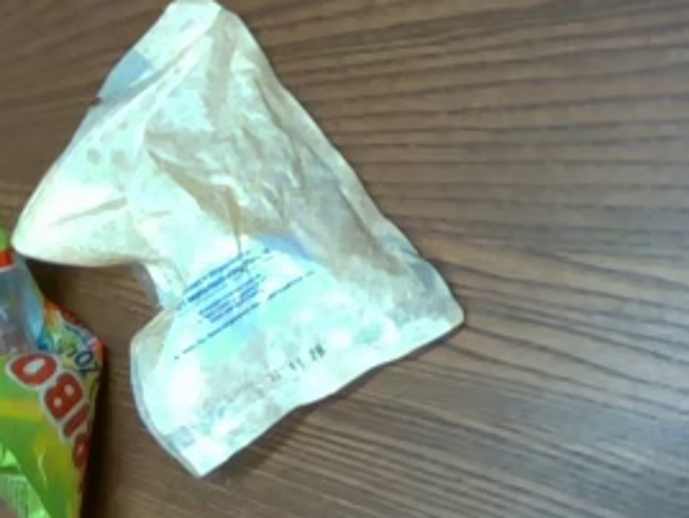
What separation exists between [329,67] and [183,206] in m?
0.096

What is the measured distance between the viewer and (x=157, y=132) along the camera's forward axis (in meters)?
0.380

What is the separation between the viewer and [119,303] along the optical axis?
0.423 m

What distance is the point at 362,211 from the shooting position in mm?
350

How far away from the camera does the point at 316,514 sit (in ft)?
1.150

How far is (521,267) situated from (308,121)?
11.7 centimetres

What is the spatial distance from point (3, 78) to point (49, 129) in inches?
2.22

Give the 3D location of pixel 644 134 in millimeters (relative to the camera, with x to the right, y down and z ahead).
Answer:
(110, -46, 314)

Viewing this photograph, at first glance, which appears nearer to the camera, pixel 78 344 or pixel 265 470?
pixel 265 470

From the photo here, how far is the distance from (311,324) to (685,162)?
15.2 centimetres

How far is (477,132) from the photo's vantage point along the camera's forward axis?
0.346 m

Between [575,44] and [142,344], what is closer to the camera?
[575,44]

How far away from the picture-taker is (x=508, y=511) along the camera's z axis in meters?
0.313

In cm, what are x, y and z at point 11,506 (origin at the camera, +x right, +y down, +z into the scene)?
(-16.8, 12.5, 40.5)

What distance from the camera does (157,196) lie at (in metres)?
0.358

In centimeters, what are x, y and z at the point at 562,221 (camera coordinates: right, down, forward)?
(8.3, -1.4, 32.2)

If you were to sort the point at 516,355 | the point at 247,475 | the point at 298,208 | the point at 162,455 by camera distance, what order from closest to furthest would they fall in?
the point at 516,355 → the point at 298,208 → the point at 247,475 → the point at 162,455

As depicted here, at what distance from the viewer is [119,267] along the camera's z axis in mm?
427

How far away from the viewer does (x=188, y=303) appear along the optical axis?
34.0cm

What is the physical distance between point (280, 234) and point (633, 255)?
134mm

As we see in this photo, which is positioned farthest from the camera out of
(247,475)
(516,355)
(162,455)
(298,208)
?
(162,455)

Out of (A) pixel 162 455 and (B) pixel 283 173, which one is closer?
(B) pixel 283 173

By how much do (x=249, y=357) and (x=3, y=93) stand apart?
0.266 metres
